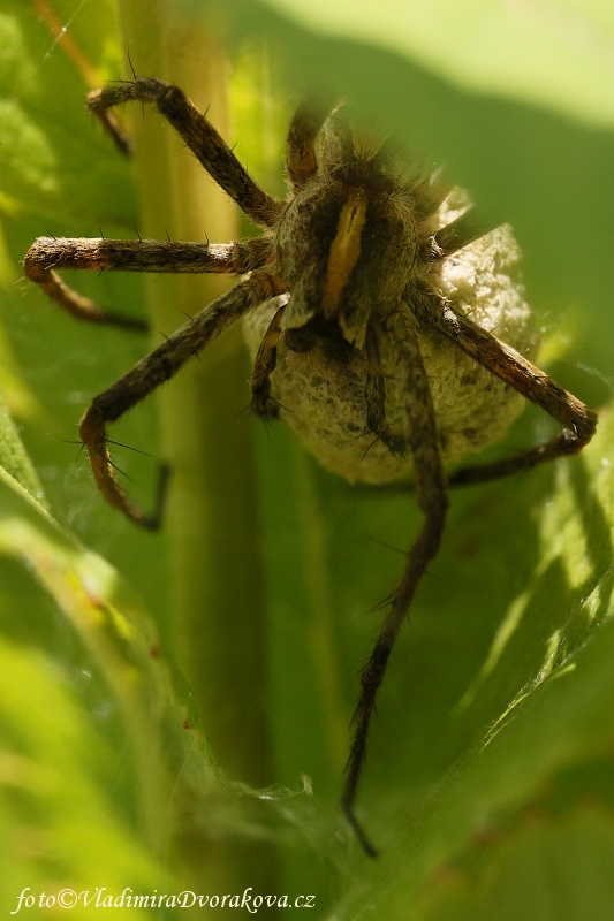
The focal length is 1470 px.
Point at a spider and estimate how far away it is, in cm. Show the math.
Position in the image: (335, 330)
Edge pixels: (151, 83), (445, 520)
Apparent size = sqrt((445 - 151)^2 + (520 - 83)^2) = 527 px
Actual size: about 1.7 cm
Distance = focal length * actual size / apparent size = 1470 * 1.7 / 527 = 4.7 cm
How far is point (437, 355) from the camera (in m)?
0.05
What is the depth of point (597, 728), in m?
0.03
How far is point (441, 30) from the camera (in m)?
0.03
